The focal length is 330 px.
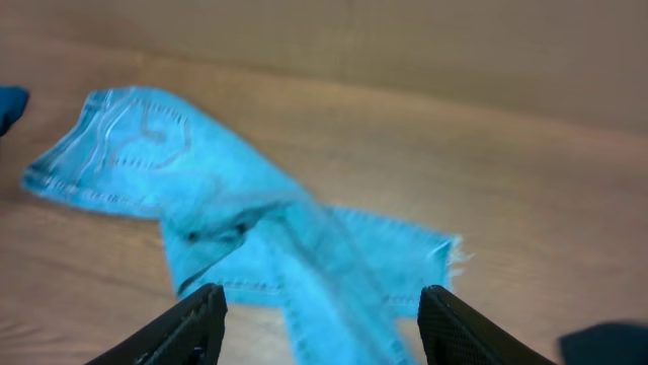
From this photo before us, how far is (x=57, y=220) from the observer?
21.60 inches

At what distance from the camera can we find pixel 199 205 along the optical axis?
1.649ft

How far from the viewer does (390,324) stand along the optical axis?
0.452 metres

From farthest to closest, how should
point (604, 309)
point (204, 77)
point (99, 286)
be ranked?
point (204, 77) → point (99, 286) → point (604, 309)

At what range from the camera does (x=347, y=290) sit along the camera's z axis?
0.476m

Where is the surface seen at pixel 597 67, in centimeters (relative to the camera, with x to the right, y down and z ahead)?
(42.1, -17.3, 49.5)

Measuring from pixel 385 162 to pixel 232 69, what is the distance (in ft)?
1.214

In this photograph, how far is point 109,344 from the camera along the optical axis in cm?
46.1

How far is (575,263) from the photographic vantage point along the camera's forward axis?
47.4 cm

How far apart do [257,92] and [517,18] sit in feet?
1.465

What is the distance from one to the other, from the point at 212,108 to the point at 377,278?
433mm

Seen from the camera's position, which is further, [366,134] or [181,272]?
[366,134]

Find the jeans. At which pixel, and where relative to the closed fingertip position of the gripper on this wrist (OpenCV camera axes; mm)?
(294, 244), offset (-41, 63, 411)

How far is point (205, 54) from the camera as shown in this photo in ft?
2.211

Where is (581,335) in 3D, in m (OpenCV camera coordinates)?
(0.347, 0.205, 0.434)

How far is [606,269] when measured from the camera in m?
0.468

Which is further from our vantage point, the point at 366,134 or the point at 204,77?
the point at 204,77

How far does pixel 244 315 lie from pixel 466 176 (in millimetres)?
409
